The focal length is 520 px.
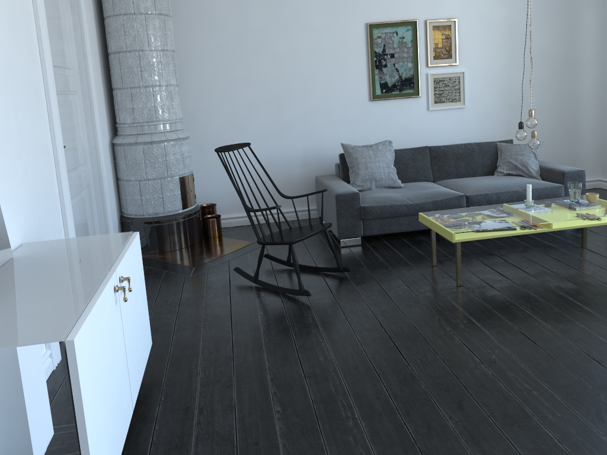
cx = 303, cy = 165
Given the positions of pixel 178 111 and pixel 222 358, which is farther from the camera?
pixel 178 111

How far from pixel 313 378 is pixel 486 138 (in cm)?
411

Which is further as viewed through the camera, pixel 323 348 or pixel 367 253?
pixel 367 253

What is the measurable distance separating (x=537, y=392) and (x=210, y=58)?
4141 millimetres

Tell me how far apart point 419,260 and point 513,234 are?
33.0 inches

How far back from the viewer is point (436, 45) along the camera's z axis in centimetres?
563

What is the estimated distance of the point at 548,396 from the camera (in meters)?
2.27

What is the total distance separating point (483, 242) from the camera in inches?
174

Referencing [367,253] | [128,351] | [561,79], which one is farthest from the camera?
[561,79]

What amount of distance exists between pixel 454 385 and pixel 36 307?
763 centimetres

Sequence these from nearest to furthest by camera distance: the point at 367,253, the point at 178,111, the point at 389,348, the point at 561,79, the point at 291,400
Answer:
the point at 291,400 → the point at 389,348 → the point at 367,253 → the point at 178,111 → the point at 561,79

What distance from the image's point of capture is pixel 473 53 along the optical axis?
570 centimetres

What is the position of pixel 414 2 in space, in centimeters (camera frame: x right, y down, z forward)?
(117, -172, 553)

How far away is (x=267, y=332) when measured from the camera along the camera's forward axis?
10.0 ft

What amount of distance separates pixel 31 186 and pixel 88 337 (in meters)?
1.43

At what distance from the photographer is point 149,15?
4575 millimetres

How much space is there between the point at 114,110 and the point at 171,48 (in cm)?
86

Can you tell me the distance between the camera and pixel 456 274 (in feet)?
11.6

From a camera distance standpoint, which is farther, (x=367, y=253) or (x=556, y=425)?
(x=367, y=253)

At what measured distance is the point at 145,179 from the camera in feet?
15.4

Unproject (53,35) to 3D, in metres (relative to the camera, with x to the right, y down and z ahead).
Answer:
(-1.70, -0.88, 3.54)

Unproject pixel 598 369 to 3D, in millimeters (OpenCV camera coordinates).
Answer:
(1379, 958, 2441)

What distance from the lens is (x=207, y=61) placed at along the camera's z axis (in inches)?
208
